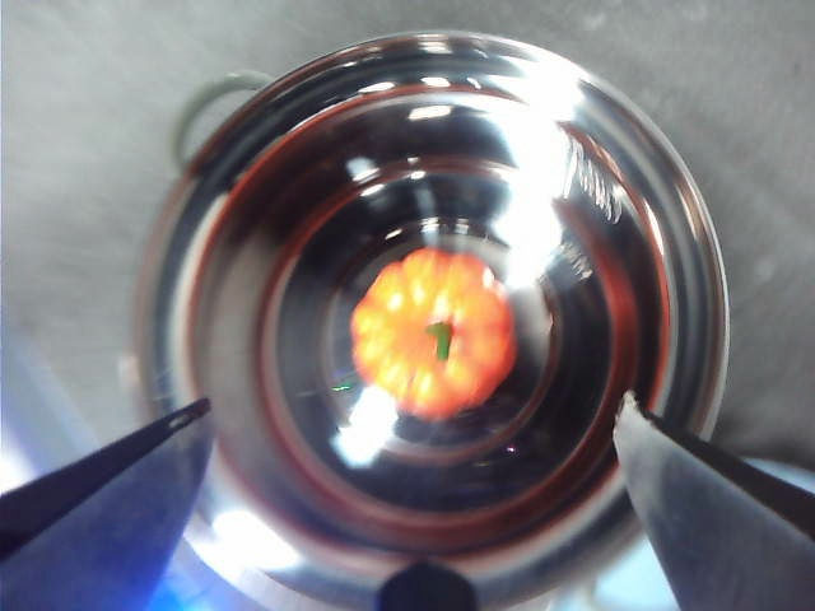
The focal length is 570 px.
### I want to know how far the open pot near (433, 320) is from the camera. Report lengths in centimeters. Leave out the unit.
24.9

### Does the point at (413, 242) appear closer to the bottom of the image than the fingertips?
no

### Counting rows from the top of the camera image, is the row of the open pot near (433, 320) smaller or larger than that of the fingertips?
smaller

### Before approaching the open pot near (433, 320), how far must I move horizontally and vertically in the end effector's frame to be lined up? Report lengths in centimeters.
right 0.7, down 2.4

